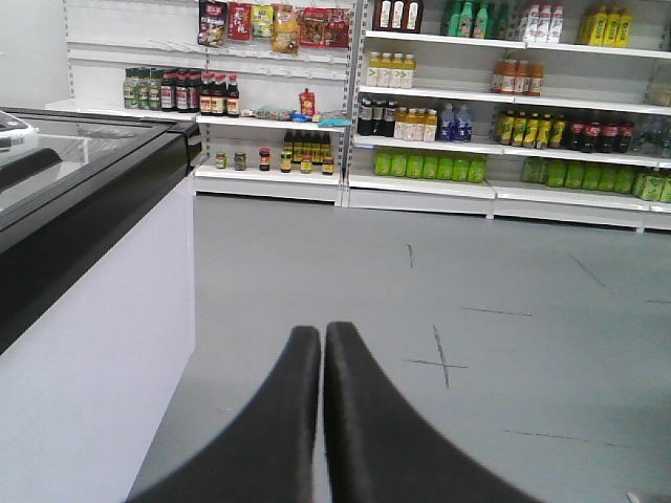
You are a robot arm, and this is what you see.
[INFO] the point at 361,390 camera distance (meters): 0.09
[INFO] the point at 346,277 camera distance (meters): 2.26
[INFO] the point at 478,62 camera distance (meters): 3.15
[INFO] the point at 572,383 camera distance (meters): 1.66
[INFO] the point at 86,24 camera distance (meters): 3.17
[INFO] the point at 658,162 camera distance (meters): 3.02
